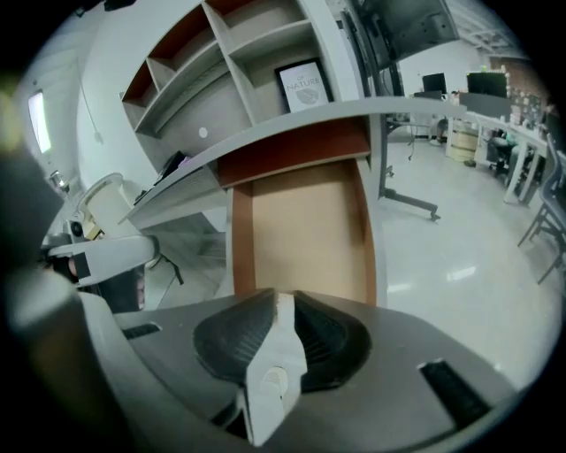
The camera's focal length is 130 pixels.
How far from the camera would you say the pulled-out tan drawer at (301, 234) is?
20.6cm
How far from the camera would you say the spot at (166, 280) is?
53.8cm
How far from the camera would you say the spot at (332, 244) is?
18.8cm
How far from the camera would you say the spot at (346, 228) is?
18.5cm
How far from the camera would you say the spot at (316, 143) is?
14.1cm
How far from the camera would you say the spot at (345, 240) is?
18.3cm
